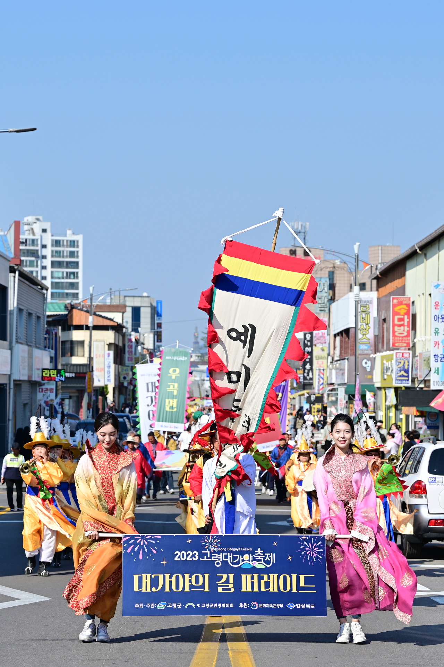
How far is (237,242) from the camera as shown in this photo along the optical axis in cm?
824

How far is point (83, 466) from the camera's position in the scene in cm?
694

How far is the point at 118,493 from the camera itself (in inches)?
273

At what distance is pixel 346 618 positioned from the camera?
734cm

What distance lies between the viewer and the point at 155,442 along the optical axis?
22500 mm

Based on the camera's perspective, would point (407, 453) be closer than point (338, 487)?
No

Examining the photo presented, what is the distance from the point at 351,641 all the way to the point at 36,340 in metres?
37.4

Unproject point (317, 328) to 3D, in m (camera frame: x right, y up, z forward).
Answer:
(0.90, 0.05, 8.54)

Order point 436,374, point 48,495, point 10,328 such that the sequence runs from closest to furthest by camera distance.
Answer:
1. point 48,495
2. point 436,374
3. point 10,328

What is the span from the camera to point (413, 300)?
36625 mm

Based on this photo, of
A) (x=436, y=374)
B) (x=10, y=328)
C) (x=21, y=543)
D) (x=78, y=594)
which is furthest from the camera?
(x=10, y=328)

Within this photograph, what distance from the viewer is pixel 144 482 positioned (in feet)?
66.3

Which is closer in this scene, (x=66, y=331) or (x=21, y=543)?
(x=21, y=543)

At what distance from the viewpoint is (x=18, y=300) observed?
37.6 meters

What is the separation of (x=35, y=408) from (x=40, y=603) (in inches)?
1353

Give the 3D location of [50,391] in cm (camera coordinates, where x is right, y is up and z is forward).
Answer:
(-772, -261, 4069)

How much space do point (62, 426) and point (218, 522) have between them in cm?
739

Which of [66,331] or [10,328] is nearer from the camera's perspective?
[10,328]

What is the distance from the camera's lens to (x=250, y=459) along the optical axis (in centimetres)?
793

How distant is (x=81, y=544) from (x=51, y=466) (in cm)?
472

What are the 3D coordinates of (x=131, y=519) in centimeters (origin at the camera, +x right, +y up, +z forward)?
(-69, -143, 695)

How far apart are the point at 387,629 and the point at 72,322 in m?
69.5

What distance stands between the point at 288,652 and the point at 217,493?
5.23 ft
